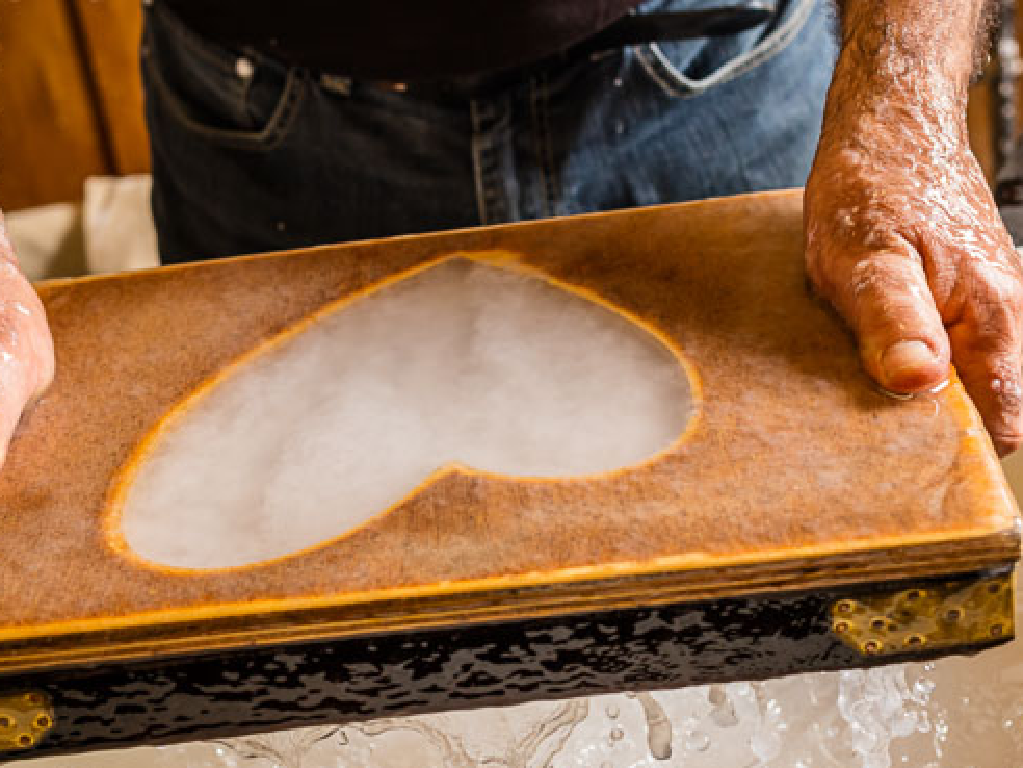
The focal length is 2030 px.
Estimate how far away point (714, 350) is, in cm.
78.4
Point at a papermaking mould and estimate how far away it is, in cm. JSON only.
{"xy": [458, 550], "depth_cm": 70.4}
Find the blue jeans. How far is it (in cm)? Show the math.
Location: (504, 123)
Opposite edges: (159, 180), (830, 53)
Span in pixels = √((830 - 159)² + (180 - 53)²) = 683 px
Physical span ≈ 34.5 cm
Distance = focal length · physical span / span in pixels = 2030 · 34.5 / 683 = 102.5 cm
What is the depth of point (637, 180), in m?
1.018
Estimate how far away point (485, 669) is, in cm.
69.9
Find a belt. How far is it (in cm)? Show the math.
Location: (616, 42)
Opposite edges: (379, 84), (770, 7)
Span in pixels = √((770 - 379)² + (84 - 7)²) = 399 px
Physical span ≈ 19.6 cm
Distance = focal length · physical span / span in pixels = 2030 · 19.6 / 399 = 99.7 cm
